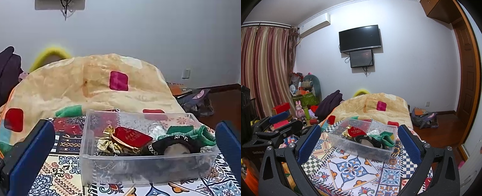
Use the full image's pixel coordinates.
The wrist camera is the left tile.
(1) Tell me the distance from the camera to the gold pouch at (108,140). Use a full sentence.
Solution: Along the camera's viewing axis, the gold pouch at (108,140) is 36.9 centimetres out.
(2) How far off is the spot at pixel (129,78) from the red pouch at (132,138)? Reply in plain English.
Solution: Straight-line distance, the red pouch at (132,138) to the spot at pixel (129,78): 52.8 centimetres.
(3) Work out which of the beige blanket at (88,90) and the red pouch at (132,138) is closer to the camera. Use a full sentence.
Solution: Looking at the beige blanket at (88,90) and the red pouch at (132,138), the camera sits closer to the red pouch.
